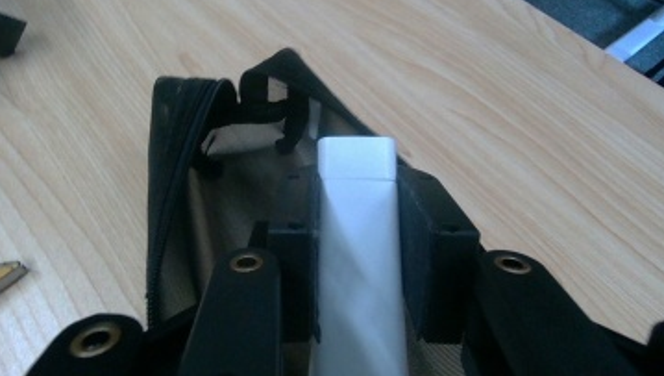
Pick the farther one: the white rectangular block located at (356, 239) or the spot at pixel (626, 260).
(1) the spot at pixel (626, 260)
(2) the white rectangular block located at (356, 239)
1

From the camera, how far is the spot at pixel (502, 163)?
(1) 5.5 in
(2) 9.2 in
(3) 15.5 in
2

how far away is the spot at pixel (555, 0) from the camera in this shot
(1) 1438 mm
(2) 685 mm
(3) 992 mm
1

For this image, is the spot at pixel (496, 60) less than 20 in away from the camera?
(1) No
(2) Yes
2

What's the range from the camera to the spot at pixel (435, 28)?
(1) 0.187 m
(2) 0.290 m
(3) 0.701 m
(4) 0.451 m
2

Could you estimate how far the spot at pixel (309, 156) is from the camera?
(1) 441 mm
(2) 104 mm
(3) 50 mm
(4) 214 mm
4

